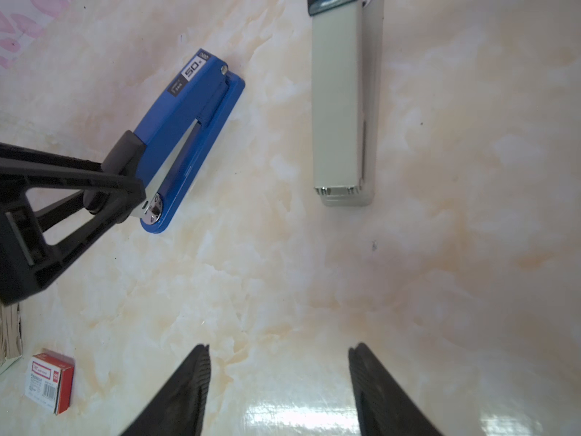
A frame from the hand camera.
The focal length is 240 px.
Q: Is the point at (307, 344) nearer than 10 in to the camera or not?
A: Yes.
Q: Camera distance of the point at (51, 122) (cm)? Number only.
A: 34.5
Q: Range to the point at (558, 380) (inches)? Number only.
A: 4.4
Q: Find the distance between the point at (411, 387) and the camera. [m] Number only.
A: 0.131
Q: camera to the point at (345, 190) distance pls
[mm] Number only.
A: 133
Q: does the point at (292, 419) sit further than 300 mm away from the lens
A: No.
